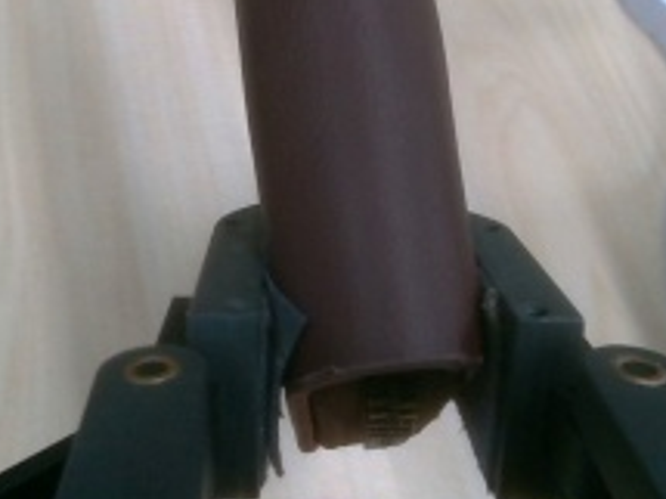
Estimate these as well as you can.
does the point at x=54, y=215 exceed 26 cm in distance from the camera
No.

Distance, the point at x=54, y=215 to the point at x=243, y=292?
14.6 cm.

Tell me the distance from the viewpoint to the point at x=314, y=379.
8.0 cm.

